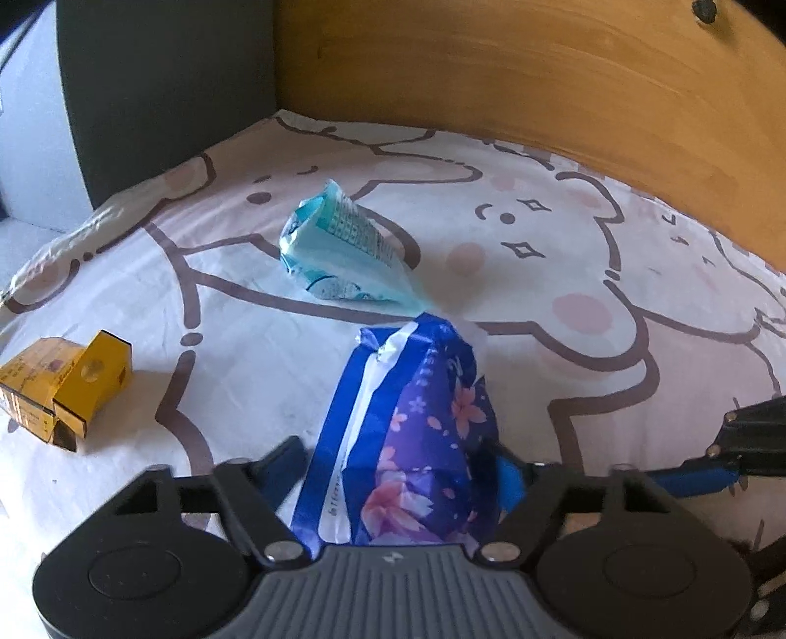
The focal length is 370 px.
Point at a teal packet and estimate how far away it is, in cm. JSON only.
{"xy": [339, 251], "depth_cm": 18.4}
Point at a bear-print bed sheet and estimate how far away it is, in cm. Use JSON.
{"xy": [565, 275], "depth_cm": 25.8}
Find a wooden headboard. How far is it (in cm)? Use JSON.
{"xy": [541, 74], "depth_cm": 33.2}
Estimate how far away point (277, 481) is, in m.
0.11
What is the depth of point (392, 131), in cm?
43.7
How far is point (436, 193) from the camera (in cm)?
33.6
